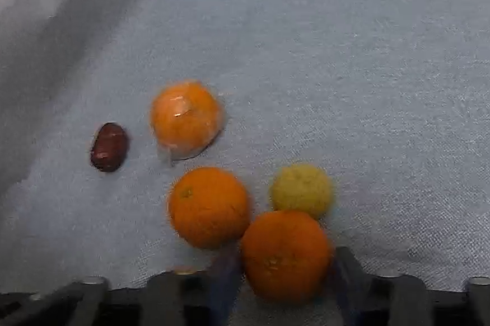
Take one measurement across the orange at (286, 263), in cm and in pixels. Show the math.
True size ~ 3.5 cm
Edges: (286, 211), (286, 302)
Size in pixels = 302 - 211 = 91 px
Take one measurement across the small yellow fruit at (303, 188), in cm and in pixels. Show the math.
True size ~ 2.7 cm
Edges: (272, 182), (333, 195)
Size in pixels = sqrt((333 - 272)**2 + (195 - 182)**2) = 62 px
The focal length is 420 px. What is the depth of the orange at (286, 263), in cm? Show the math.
Depth = focal length * true size / size in pixels = 420 * 3.5 / 91 = 16.2 cm
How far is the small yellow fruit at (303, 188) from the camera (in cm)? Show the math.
Depth = focal length * true size / size in pixels = 420 * 2.7 / 62 = 18.3 cm
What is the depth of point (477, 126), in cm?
18.5
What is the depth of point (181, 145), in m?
0.213
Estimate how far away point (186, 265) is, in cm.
19.0
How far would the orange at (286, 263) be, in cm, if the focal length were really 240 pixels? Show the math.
Depth = focal length * true size / size in pixels = 240 * 3.5 / 91 = 9.2 cm
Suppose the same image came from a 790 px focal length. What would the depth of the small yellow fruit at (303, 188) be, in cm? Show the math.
Depth = focal length * true size / size in pixels = 790 * 2.7 / 62 = 34.4 cm
